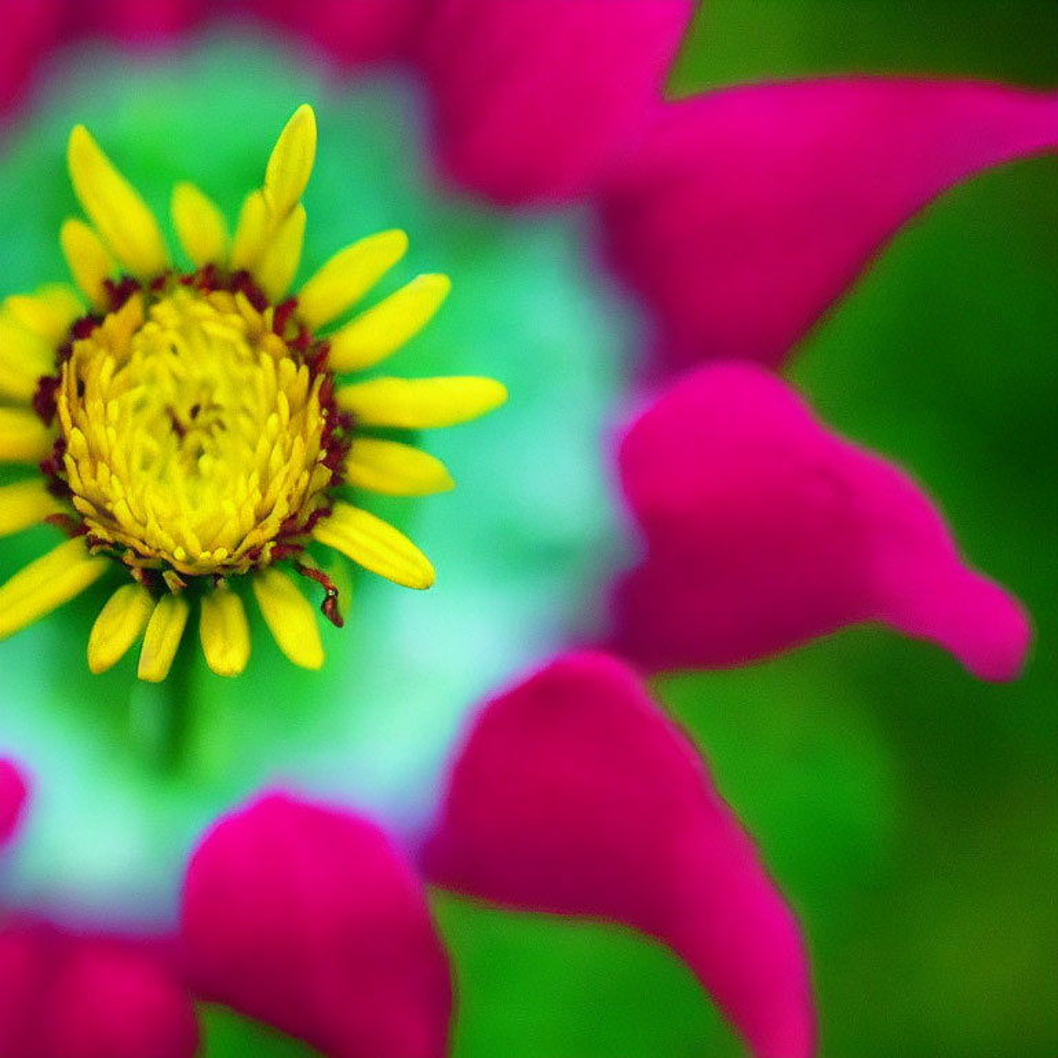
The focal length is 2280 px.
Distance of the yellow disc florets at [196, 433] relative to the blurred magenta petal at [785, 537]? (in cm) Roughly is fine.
3 centimeters
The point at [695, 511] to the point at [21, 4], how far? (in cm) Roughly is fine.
4 centimeters
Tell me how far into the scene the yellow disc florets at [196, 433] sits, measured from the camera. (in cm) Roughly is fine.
12 centimeters
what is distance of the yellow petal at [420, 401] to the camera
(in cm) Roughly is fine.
12 centimeters
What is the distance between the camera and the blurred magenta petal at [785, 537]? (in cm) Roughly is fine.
11 centimeters
